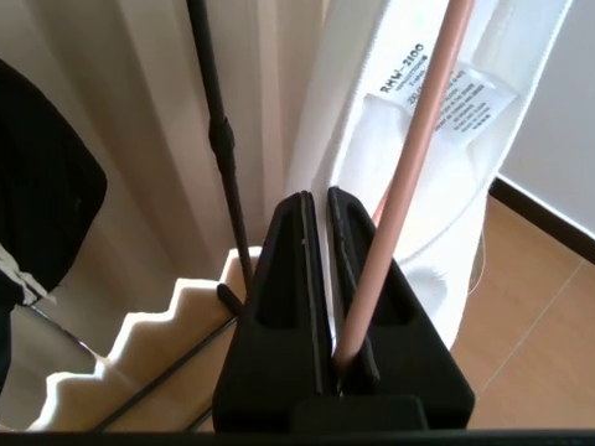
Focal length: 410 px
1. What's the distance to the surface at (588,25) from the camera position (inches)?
about 38.6 in
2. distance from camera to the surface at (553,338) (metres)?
about 1.222 m
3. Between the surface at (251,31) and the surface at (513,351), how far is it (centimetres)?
about 113.4 cm
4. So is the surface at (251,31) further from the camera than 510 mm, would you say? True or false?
true
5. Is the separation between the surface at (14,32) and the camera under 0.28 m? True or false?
false
